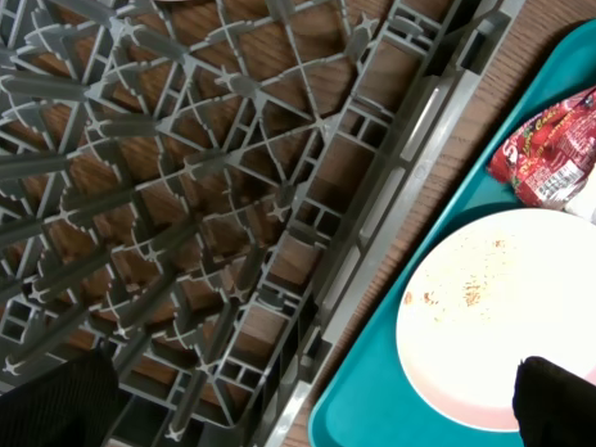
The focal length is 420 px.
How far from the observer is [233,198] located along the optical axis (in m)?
0.31

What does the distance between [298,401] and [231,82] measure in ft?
0.69

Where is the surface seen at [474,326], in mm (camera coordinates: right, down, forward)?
(142, 83, 328)

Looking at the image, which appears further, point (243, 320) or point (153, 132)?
point (243, 320)

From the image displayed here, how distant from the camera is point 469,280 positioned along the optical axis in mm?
317

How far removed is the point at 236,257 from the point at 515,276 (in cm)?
21.7

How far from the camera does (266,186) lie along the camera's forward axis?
1.019 feet

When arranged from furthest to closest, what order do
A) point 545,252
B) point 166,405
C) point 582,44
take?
point 166,405
point 545,252
point 582,44

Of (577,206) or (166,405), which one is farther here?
(166,405)

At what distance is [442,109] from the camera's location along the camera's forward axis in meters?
0.20

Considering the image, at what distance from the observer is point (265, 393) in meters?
0.31

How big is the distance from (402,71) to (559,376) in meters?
0.26

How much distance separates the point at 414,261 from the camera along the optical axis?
0.32 metres

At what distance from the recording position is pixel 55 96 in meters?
0.28

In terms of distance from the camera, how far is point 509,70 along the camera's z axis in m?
0.29

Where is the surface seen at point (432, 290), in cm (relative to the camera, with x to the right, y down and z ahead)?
(10.5, 5.3, 32.1)

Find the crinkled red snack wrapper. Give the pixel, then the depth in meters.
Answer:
(579, 127), 0.280 meters

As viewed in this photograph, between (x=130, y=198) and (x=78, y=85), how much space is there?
0.270 feet
